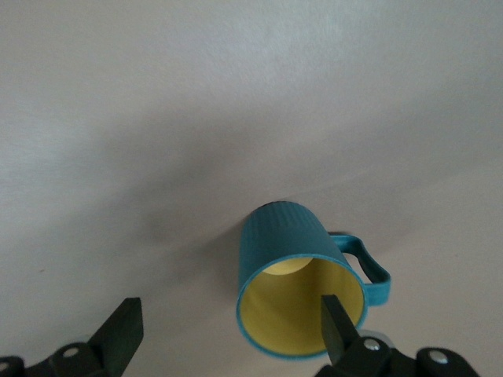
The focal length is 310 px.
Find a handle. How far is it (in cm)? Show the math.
Location: (348, 243)
Endpoints: (348, 234), (385, 302)
Size in the image = sqrt((385 - 348)**2 + (302 - 234)**2) = 77 px
Actual size ~ 6.6 cm
Depth = focal length * actual size / size in the image = 310 * 6.6 / 77 = 26.6 cm
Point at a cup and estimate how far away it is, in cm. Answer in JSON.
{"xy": [278, 243], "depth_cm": 20.7}
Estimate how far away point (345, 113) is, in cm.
25.1
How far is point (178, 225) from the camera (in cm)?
27.6
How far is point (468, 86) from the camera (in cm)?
24.9
